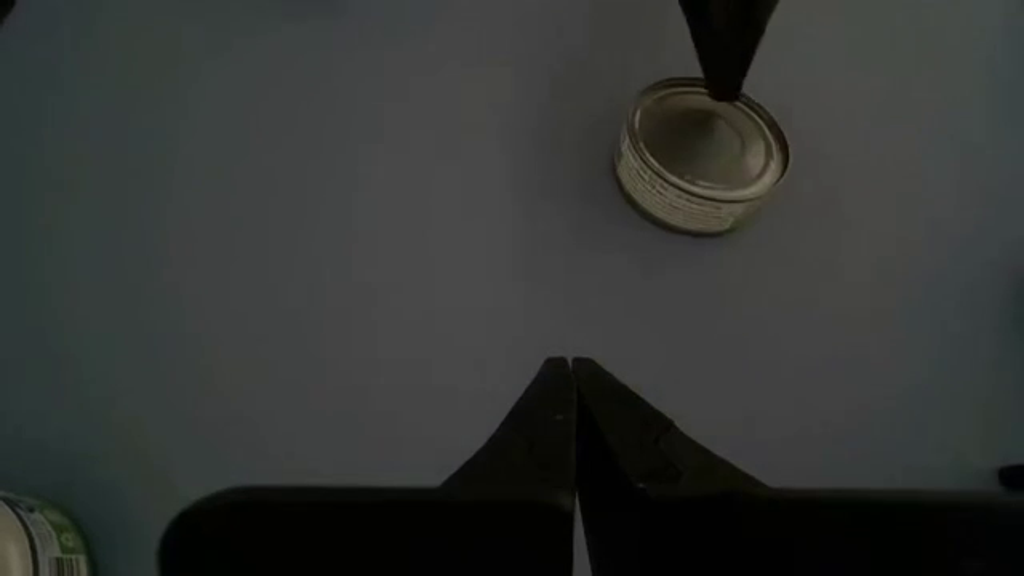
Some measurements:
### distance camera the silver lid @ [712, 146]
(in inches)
roughly 10.5 in

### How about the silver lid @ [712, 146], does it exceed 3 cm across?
yes

